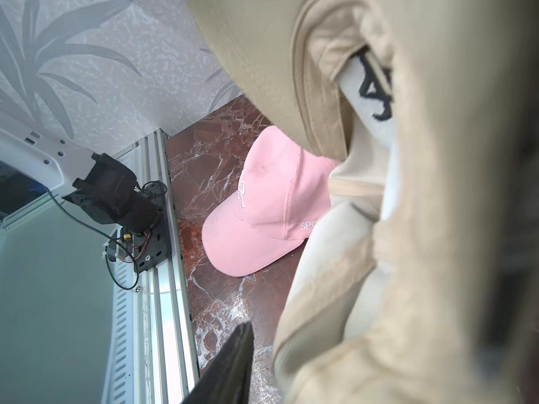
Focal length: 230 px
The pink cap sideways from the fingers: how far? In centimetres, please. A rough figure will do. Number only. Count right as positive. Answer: -6
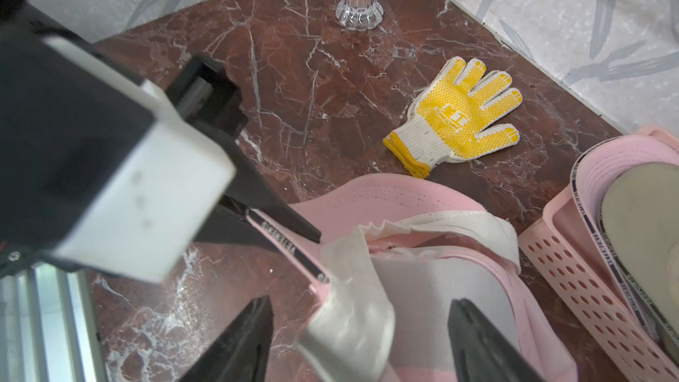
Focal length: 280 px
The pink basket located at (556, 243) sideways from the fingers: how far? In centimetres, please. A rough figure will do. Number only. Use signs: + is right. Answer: 20
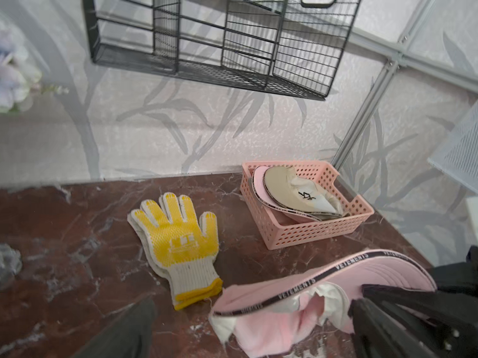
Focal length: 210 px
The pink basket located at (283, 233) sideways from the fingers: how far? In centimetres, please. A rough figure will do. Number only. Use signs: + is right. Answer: 6
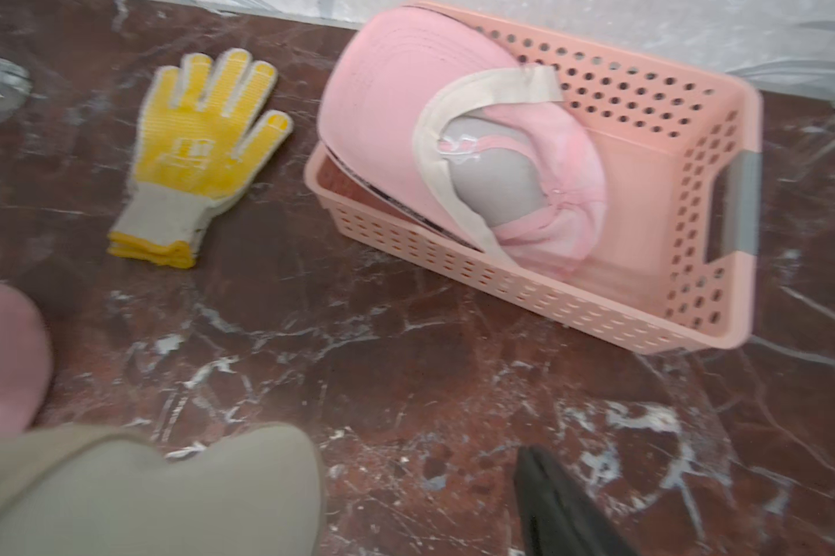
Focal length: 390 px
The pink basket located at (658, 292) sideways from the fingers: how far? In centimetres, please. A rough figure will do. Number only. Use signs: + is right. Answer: 21
